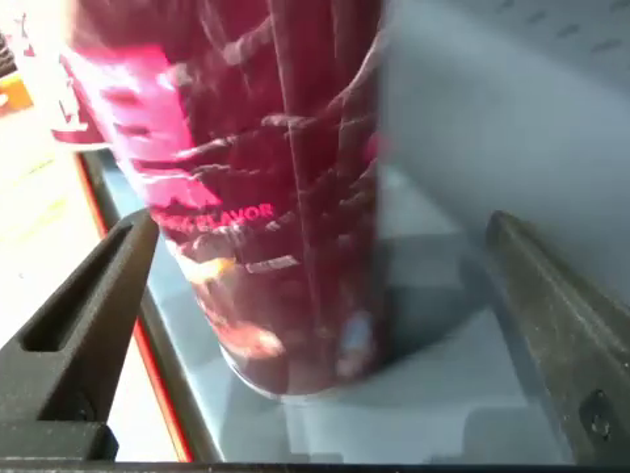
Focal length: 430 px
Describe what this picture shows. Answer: A dark red cylindrical container with pink lettering stands on a bluish-gray surface between two dark gripper fingers, with a similar item partly visible at the upper left.
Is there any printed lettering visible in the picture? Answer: Yes, there is.
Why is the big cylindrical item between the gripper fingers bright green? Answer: It isn't green; it is a dark red or maroon color.
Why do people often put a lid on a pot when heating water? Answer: A lid traps heat and steam, so the water boils faster.
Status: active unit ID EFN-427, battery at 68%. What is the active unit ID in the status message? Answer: The active unit ID is EFN-427.
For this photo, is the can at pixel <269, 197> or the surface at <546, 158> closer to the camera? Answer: can at pixel <269, 197>
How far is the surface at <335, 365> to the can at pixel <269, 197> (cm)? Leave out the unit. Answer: 8.2
